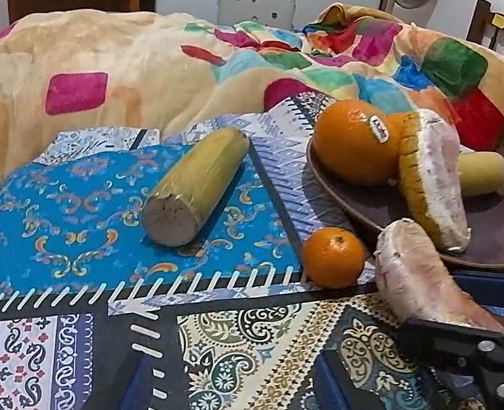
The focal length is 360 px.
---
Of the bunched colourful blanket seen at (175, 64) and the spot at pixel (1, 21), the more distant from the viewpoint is the spot at pixel (1, 21).
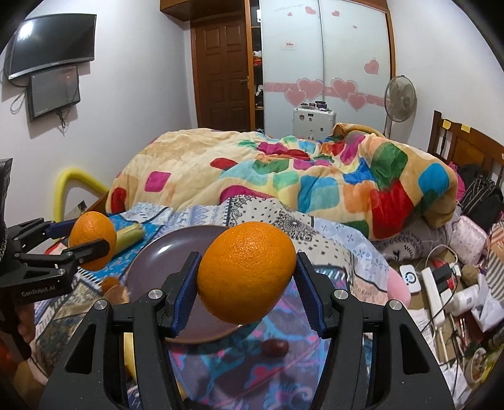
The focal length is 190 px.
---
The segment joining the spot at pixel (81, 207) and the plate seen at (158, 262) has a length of 1.307 meters.
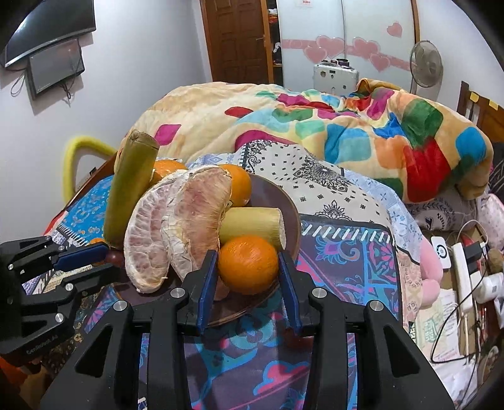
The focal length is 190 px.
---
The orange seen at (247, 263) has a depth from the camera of 0.105 meters.
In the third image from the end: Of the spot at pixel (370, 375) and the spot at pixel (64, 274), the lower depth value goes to the spot at pixel (370, 375).
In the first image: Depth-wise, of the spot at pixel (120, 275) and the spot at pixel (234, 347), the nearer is the spot at pixel (234, 347).
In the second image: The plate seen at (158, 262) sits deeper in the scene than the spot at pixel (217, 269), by 0.176 meters.
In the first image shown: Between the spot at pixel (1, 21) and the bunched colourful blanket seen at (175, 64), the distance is 2.438 meters.
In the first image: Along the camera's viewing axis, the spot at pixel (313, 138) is 0.261 meters out.
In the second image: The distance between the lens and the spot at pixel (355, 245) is 0.418 meters.
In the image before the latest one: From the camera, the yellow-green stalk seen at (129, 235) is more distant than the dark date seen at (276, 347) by 0.142 meters.
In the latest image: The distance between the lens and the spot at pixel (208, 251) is 0.116 meters.
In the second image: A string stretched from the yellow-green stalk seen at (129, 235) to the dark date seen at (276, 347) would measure 0.287 meters.
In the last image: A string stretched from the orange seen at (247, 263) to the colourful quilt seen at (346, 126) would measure 0.500 meters.
